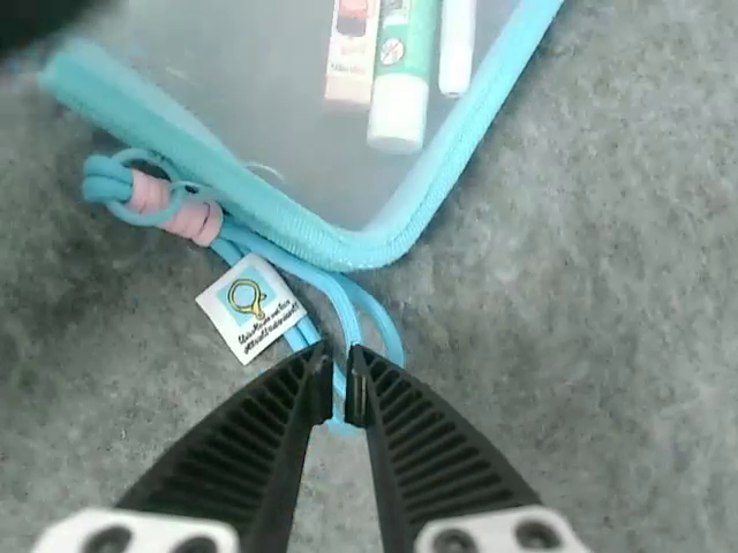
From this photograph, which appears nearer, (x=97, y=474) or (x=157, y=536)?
(x=157, y=536)

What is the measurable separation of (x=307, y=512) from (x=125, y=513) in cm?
12.7

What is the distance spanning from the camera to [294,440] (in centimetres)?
10.5

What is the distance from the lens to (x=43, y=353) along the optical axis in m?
0.18

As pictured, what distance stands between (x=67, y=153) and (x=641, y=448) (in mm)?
242

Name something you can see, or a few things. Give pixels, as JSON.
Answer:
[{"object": "blue zipper cord", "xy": [383, 334]}]

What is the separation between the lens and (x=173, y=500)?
79 mm

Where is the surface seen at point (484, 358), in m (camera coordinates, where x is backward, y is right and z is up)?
(-0.200, 0.040, -0.032)

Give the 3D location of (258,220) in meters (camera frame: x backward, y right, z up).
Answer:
(-0.171, -0.040, 0.019)

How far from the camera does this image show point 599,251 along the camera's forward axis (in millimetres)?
208

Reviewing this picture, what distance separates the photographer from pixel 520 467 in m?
0.20

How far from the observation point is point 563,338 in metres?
0.20

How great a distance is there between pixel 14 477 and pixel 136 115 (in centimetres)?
12.8

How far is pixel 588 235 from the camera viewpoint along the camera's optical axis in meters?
0.21

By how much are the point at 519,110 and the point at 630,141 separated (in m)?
0.05

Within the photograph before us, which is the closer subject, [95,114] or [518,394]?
[95,114]

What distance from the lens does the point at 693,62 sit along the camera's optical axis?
215 millimetres
